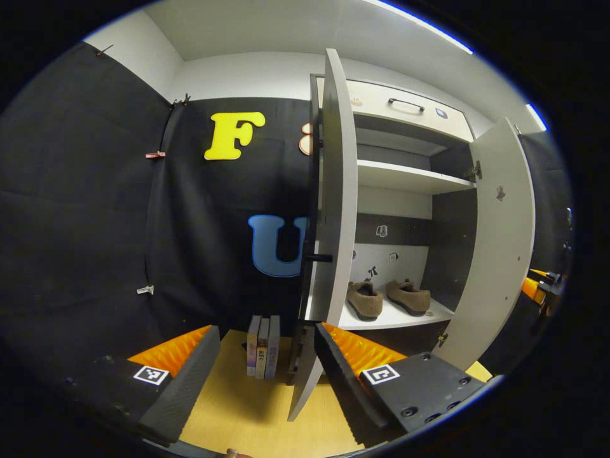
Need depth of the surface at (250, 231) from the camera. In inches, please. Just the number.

39.7

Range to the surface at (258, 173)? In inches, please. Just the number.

39.2

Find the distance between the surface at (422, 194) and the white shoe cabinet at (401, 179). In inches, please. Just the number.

9.9

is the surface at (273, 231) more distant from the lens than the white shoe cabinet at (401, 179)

yes

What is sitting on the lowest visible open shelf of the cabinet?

A pair of brown shoes

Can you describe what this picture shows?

A fisheye view from a gripper with black and orange fingers shows an open white and grey cabinet holding brown shoes, with books beside it and large colourful letters on a black cloth backdrop.

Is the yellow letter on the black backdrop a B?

No, it's an F

